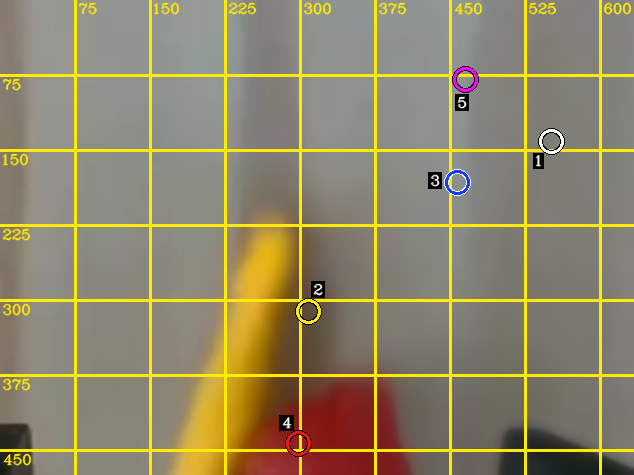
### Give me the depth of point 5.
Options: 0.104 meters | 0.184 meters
0.184 meters

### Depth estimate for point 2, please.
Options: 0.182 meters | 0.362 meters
0.182 meters

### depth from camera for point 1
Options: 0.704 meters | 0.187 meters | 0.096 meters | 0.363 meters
0.187 meters

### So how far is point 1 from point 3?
0.020 meters

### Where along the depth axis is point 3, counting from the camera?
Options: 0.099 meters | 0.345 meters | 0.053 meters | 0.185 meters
0.185 meters

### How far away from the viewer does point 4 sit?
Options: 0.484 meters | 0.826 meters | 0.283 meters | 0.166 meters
0.166 meters

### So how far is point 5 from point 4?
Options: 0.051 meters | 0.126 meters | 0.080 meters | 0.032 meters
0.080 meters

